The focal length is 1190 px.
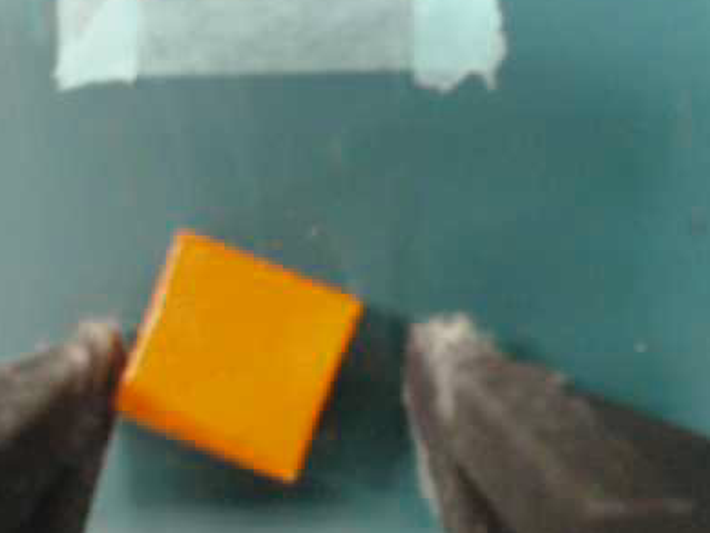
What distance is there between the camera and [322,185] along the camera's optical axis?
0.568ft

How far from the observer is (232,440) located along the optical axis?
5.91 inches

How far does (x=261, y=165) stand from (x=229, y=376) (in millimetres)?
36

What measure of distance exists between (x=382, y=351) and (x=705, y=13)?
0.223ft

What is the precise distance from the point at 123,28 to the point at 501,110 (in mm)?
56

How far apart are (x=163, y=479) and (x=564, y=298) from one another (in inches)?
2.53

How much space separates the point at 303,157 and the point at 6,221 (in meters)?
0.04

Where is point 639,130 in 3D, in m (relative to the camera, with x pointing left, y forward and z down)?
(-0.041, 0.177, -0.020)

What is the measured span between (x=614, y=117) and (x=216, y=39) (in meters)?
0.06

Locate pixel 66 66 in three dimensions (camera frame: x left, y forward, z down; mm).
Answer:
(42, 171, -29)

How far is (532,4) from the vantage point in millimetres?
176

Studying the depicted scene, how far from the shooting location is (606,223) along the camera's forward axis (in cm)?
17.6

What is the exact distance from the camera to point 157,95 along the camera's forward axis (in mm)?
172

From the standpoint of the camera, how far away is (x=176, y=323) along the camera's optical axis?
0.15 metres

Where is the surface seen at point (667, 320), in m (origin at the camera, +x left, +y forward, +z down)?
(-0.045, 0.176, 0.008)

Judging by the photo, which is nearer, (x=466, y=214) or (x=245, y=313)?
(x=245, y=313)

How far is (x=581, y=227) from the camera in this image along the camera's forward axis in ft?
0.58

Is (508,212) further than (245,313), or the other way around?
(508,212)

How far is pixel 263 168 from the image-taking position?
0.17 m

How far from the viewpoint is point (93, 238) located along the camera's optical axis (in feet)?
0.56

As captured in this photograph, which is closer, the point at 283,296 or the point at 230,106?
the point at 283,296
